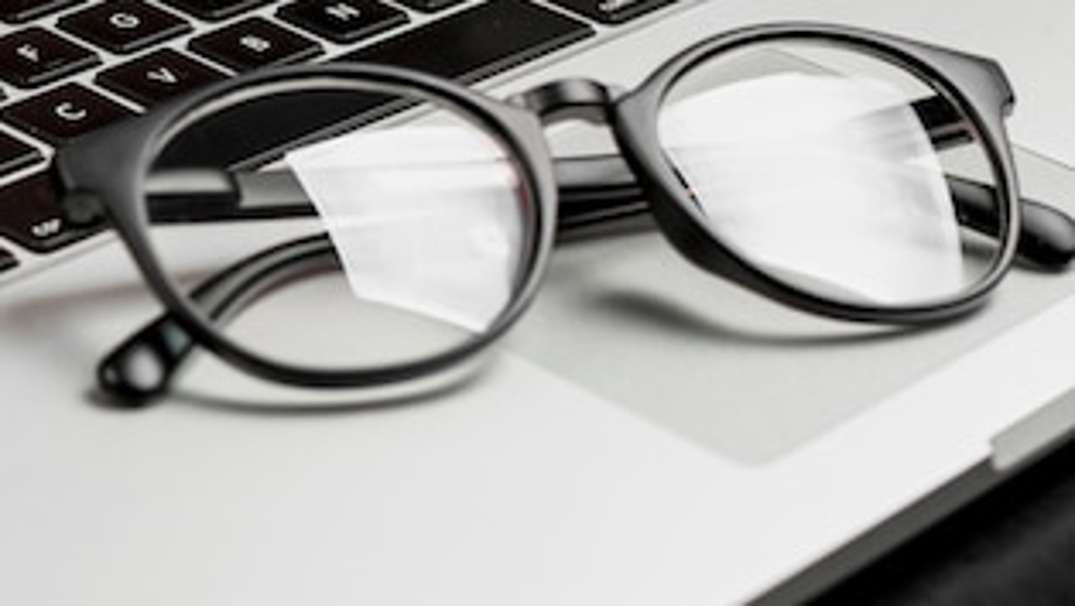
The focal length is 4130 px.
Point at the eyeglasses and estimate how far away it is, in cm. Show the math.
Position in the image: (487, 203)
Opposite edges: (70, 224), (1015, 162)
Span in the image = sqrt((1015 - 70)^2 + (224 - 162)^2) = 947 px
Physical span ≈ 13.5 cm
Depth = focal length * physical span / span in the image = 4130 * 13.5 / 947 = 58.9 cm
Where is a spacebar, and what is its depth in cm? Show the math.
Position in the image: (477, 39)
Opposite edges: (340, 59), (590, 25)
Span in the image = sqrt((590 - 340)^2 + (59 - 25)^2) = 252 px
Physical span ≈ 4.1 cm
Depth = focal length * physical span / span in the image = 4130 * 4.1 / 252 = 67.2 cm
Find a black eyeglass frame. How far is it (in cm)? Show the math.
Position in the image: (518, 131)
Opposite edges: (66, 220), (1011, 152)
Span in the image = sqrt((1011 - 66)^2 + (220 - 152)^2) = 947 px
Physical span ≈ 13.3 cm
Depth = focal length * physical span / span in the image = 4130 * 13.3 / 947 = 58.0 cm
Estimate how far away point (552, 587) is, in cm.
52.4
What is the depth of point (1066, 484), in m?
0.576
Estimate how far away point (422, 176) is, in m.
0.589
